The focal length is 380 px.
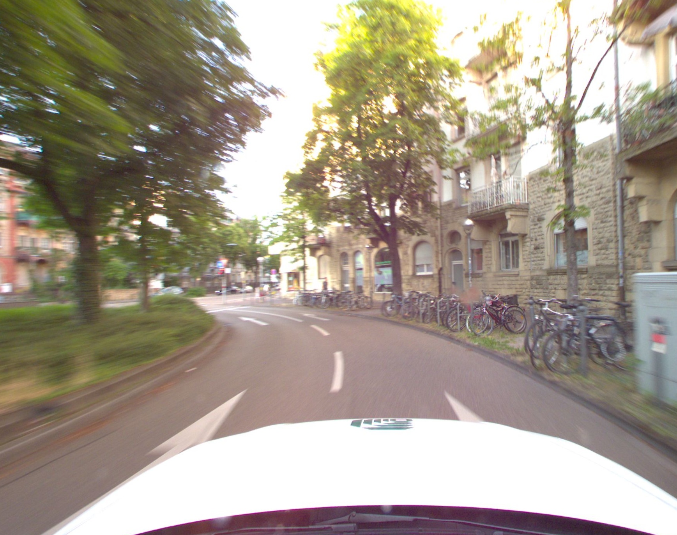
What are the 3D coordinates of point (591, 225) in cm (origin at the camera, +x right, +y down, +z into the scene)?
(818, -135, 1146)

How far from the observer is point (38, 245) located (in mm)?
48586

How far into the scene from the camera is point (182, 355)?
8.12m

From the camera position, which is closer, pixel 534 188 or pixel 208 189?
pixel 208 189

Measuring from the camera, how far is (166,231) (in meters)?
15.4

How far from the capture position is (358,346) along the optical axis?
9.05 m

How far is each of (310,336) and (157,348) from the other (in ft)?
14.8

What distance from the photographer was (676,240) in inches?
345

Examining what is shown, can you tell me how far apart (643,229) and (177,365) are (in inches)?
472

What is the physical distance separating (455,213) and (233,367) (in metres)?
15.3

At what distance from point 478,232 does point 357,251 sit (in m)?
12.4

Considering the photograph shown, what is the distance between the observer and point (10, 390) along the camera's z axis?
5.21 m

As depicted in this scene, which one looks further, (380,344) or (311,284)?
(311,284)

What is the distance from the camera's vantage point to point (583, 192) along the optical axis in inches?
462

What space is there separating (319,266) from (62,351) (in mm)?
25303

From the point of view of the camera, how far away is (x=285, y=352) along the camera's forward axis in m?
8.87

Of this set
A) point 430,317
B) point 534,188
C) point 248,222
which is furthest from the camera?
point 248,222

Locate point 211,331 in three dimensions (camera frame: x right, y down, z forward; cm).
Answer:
(-375, 192, 1181)

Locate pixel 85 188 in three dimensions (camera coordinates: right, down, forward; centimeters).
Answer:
(-579, -179, 946)

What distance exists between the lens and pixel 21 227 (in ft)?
153

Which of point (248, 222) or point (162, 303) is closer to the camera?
point (162, 303)

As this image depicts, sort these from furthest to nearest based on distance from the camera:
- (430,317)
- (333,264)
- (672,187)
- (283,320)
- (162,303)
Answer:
(333,264) > (162,303) > (283,320) > (430,317) > (672,187)

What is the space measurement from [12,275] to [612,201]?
5579cm
